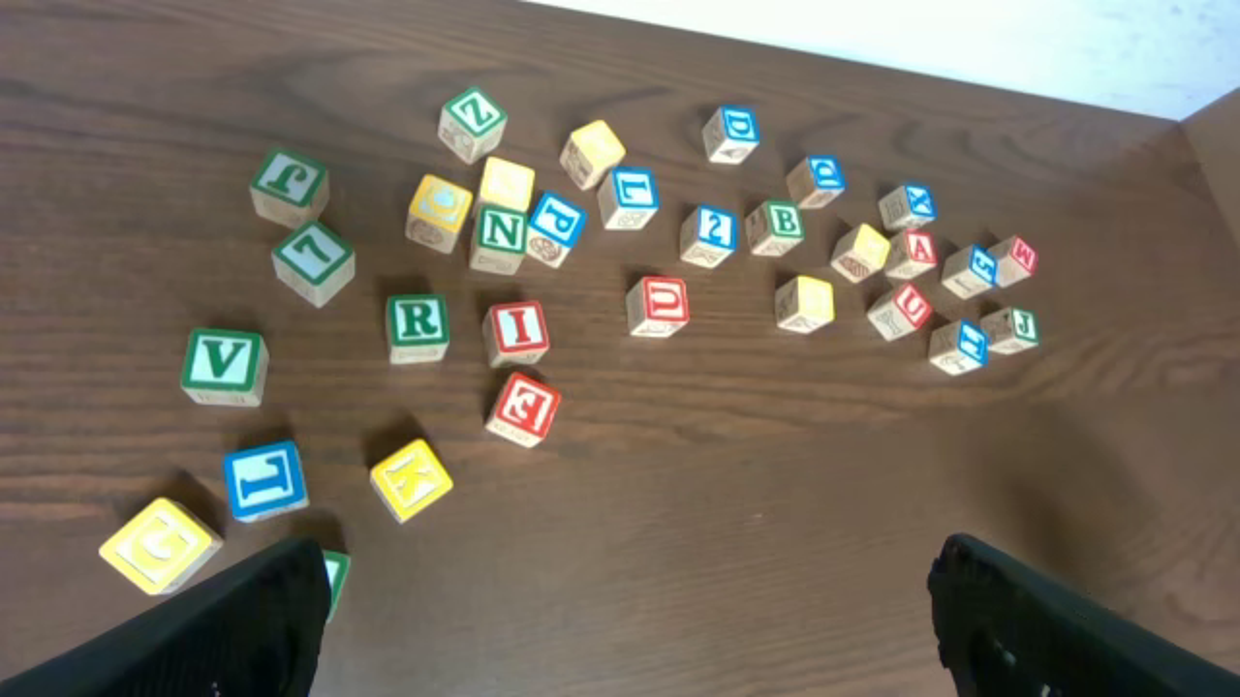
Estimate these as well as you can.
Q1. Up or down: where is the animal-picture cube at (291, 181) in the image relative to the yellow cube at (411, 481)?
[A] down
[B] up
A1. [B] up

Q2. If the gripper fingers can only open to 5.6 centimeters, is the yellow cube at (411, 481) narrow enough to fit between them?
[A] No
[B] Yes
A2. [B] Yes

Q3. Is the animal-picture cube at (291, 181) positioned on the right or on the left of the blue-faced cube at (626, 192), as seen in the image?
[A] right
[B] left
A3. [B] left

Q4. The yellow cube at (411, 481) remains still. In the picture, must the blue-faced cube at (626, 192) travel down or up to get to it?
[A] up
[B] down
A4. [B] down

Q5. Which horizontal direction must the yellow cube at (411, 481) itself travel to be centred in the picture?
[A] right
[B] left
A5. [A] right

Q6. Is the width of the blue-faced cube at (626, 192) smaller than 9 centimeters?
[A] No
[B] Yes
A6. [B] Yes

